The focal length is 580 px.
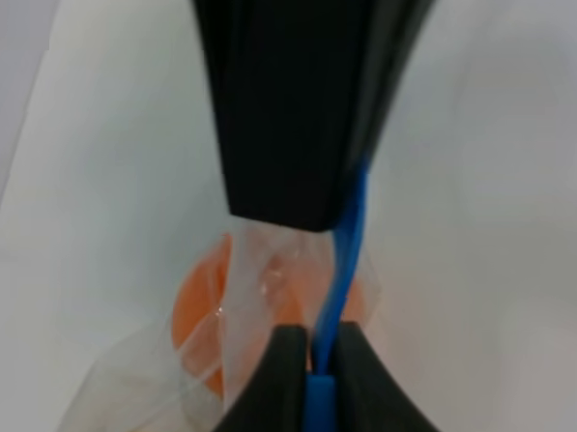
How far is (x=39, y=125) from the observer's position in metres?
0.400

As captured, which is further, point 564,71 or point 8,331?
point 8,331

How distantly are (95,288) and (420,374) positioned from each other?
0.610 ft

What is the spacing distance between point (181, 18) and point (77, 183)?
115 millimetres

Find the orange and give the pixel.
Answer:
(195, 318)

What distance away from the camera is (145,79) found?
35.2 cm

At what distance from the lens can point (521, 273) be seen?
0.199 m

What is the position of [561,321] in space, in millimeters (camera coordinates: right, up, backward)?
(87, -34, -187)

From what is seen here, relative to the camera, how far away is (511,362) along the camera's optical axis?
190 millimetres

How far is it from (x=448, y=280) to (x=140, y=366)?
5.80 inches

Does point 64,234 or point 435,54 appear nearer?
point 435,54

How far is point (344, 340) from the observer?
0.110 meters

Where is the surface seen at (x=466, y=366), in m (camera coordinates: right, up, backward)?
(0.060, -0.051, -0.198)

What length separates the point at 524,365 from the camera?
188mm

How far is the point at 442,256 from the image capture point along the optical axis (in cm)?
21.6

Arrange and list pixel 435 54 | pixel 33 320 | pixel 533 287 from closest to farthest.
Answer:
pixel 533 287 → pixel 435 54 → pixel 33 320

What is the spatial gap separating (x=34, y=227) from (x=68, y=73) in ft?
0.360

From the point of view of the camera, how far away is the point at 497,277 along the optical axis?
20.2 centimetres

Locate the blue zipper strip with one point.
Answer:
(347, 240)
